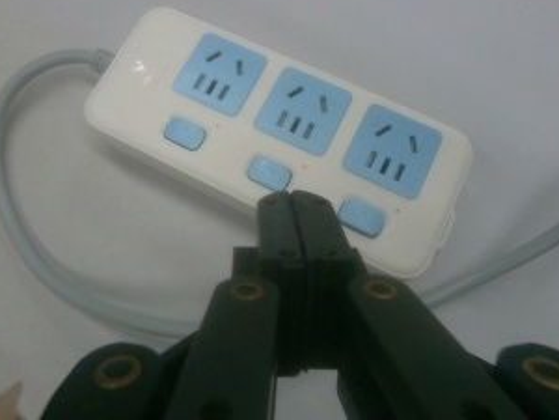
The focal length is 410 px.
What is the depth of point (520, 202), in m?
0.192
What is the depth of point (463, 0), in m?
0.220
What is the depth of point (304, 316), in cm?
8.0
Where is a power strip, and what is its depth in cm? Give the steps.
Position in the image: (308, 112)
Edge pixels: (112, 64), (453, 215)
Apparent size = sqrt((453 - 112)^2 + (215 - 64)^2) = 373 px
Actual size: about 16.4 cm
Distance = focal length * actual size / apparent size = 410 * 16.4 / 373 = 18.0 cm
